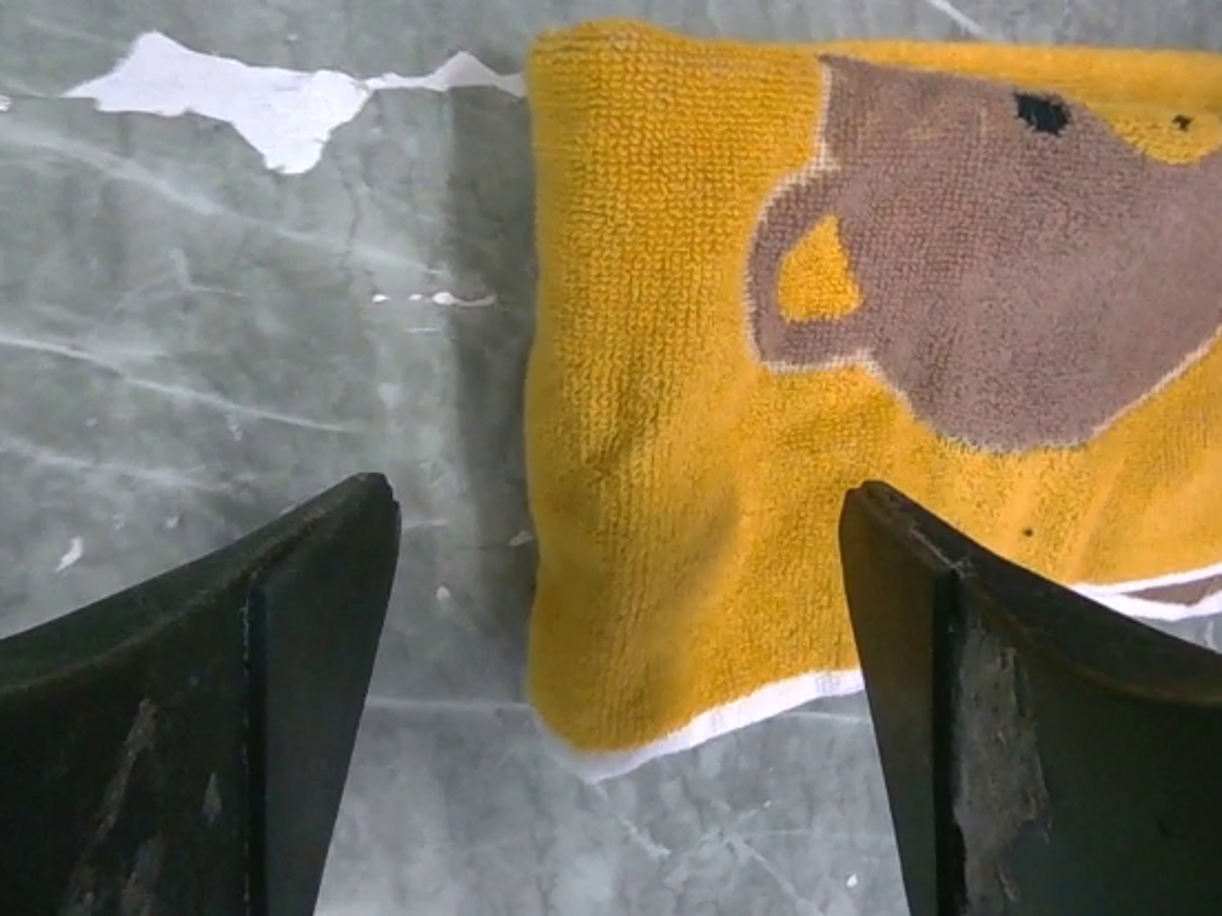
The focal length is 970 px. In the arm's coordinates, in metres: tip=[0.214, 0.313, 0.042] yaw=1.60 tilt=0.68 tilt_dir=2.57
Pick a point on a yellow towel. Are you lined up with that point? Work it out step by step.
Yellow towel: pixel (1116, 293)
Going straight down, the gripper lands at: (609, 492)
Error right in the image ≈ 0.114 m
Error up in the image ≈ 0.020 m
Image right, in the arm's axes = (cos(yaw), sin(yaw)) = (cos(1.60), sin(1.60)) = (-0.029, 1.000)
Image up, in the arm's axes = (-sin(yaw), cos(yaw)) = (-1.000, -0.029)
Move = error right × image right + error up × image up = 0.114 × (-0.029, 1.000) + 0.020 × (-1.000, -0.029) = (-0.023, 0.113) m
Target = tip + move = (0.214, 0.313) + (-0.023, 0.113) = (0.191, 0.426) m
Distance to move = √((-0.023)² + 0.113²) = 0.115 m
Lined up (within 0.02 m)? 0.115 ≥ 0.02, so no
